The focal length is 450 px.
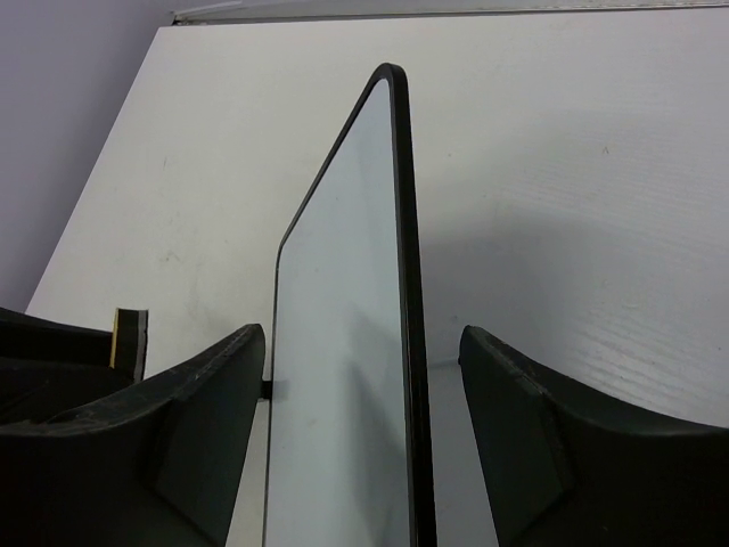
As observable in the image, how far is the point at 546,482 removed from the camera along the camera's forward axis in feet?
0.257

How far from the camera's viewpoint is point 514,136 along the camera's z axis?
0.289 meters

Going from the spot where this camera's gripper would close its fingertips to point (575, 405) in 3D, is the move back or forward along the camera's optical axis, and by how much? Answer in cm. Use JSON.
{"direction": "back", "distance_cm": 7.1}

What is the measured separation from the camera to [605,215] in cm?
24.4

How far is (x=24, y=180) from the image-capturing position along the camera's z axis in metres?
0.642

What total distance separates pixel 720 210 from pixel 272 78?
15.79 inches

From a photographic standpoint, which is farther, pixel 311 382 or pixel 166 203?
pixel 166 203

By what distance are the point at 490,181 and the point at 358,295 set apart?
16.8 centimetres

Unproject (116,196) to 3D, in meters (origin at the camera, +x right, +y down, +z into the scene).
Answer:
(-0.321, -0.099, 0.583)

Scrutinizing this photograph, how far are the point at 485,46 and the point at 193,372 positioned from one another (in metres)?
0.317

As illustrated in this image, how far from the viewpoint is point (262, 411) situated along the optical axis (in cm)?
34.1

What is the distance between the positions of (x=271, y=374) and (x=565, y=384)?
0.893ft

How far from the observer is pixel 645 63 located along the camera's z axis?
0.842 ft

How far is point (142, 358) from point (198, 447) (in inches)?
6.93

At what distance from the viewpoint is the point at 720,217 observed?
21.5 centimetres

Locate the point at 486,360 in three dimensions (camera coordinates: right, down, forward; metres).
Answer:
(0.032, 0.023, 0.116)

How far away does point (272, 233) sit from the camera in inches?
15.40

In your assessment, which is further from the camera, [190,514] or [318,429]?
[318,429]

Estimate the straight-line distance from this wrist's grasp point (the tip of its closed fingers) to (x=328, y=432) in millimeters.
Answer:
55

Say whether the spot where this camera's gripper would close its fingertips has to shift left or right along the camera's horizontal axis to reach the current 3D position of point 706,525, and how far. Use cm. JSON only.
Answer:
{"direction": "right", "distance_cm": 3.9}

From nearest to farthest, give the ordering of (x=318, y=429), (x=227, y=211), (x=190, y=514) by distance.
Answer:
(x=190, y=514) < (x=318, y=429) < (x=227, y=211)

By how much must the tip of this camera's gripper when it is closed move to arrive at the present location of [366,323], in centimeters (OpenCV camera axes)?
(0.4, -0.2, 0.0)

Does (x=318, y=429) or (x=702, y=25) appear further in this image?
(x=702, y=25)

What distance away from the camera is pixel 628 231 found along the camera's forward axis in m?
0.236

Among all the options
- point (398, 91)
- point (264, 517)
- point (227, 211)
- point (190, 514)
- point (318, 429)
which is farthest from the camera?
point (227, 211)

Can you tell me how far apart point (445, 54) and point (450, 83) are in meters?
0.030

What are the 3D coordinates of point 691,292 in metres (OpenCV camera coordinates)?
(0.158, 0.010, 0.213)
